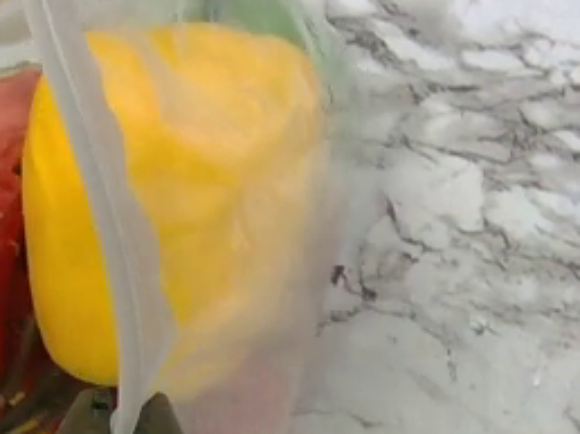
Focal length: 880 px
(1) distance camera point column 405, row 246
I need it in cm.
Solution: 38.3 centimeters
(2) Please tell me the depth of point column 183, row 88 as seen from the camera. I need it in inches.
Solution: 7.3 inches
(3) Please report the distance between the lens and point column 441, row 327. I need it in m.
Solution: 0.376 meters
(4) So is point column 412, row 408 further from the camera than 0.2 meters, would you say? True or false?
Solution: true
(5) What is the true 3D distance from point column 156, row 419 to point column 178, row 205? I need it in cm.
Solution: 6.6 centimeters
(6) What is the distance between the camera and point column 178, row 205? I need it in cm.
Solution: 18.1 centimeters
